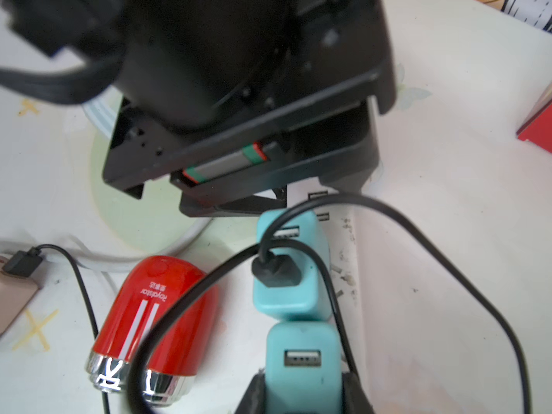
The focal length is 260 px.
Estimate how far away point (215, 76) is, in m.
0.068
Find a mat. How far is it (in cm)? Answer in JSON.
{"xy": [441, 375], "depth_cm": 15.0}
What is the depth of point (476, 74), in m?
0.216
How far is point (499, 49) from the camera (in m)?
0.223
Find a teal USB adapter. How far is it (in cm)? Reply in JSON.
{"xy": [302, 354], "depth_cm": 8.3}
